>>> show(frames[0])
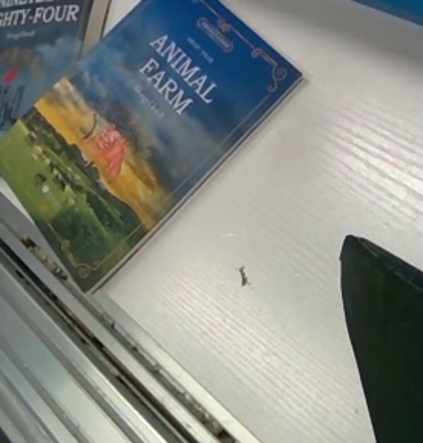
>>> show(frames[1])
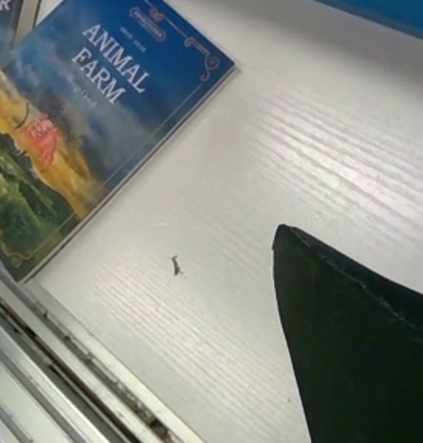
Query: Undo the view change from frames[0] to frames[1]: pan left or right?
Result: left
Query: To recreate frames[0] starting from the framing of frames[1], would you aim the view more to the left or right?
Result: left
